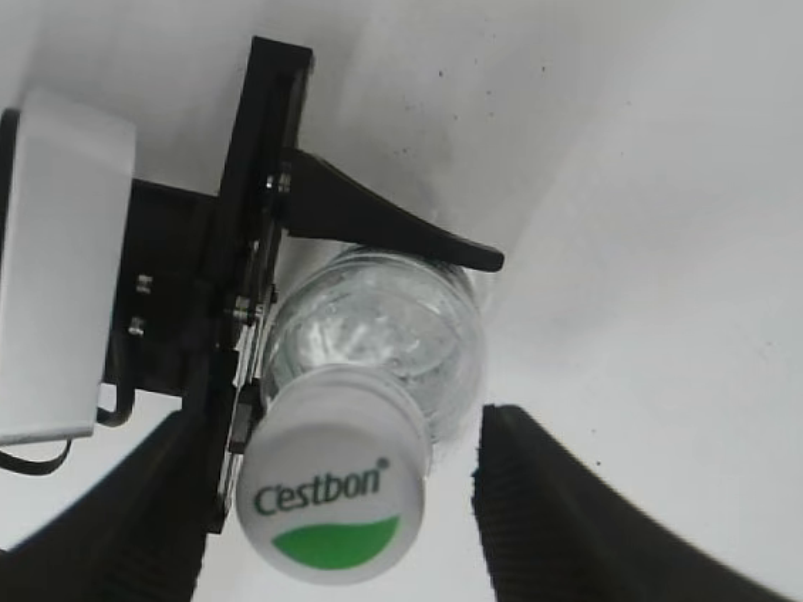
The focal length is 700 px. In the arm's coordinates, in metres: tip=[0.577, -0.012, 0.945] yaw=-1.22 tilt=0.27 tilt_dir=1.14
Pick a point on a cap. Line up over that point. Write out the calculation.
Cap: at (331, 487)
Going straight down, the gripper lands at: (344, 461)
Gap right in the picture ≈ -0.001 m
Gap up in the picture ≈ -0.002 m
Picture right, in the arm's axes = (cos(yaw), sin(yaw)) = (cos(-1.22), sin(-1.22)) = (0.344, -0.939)
Picture up, in the arm's axes = (-sin(yaw), cos(yaw)) = (0.939, 0.344)
Move = gap right × picture right + gap up × picture up = -0.001 × (0.344, -0.939) + (-0.002) × (0.939, 0.344) = (-0.002, 0.000) m
Target = tip + move = (0.577, -0.012) + (-0.002, 0.000) = (0.575, -0.012) m
Length of the move = √((-0.002)² + 0.000²) = 0.002 m
Lined up before moving (within 0.02 m)? 0.002 < 0.02, so yes
